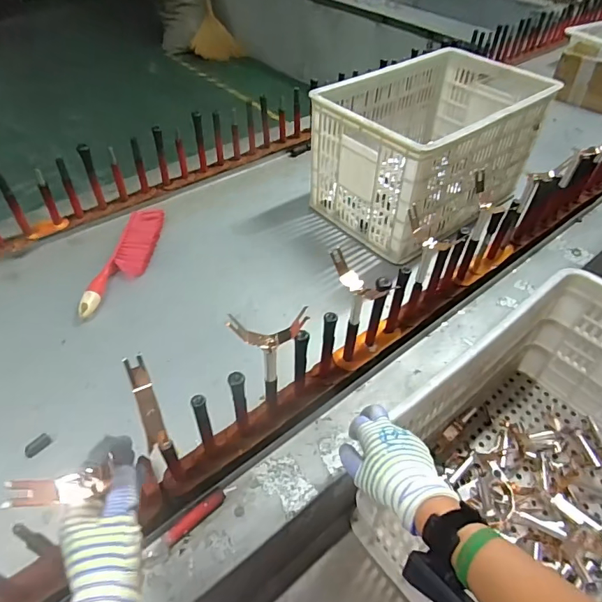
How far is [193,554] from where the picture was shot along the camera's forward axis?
0.55 metres

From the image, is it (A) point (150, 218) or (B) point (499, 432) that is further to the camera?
(A) point (150, 218)

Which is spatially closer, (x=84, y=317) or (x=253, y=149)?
(x=84, y=317)

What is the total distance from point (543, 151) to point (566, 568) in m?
1.34

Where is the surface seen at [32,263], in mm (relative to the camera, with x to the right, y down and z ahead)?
(-533, -74, 882)

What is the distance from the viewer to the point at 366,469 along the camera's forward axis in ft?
1.64

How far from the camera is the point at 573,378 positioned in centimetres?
87.2

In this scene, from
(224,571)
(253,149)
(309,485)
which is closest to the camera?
(224,571)

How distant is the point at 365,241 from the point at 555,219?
0.47 metres

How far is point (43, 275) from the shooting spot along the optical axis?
862 millimetres

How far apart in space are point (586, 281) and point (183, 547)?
75.0 cm

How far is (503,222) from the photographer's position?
85.6cm

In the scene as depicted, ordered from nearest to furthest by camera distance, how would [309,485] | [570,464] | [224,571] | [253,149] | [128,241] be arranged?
[224,571], [309,485], [570,464], [128,241], [253,149]

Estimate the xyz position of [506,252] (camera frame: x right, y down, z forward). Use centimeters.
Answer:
(43.4, -10.3, 94.0)

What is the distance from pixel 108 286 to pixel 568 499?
2.942 ft

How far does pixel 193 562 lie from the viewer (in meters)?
0.54

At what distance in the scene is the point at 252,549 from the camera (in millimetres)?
552

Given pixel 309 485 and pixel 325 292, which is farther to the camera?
pixel 325 292

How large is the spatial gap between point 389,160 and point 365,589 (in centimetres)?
88.2

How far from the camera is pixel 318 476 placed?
24.19 inches

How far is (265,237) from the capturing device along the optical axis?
1.00 m

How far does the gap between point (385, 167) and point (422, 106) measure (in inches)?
11.84

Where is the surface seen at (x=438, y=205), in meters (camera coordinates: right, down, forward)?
(0.279, -0.193, 0.901)
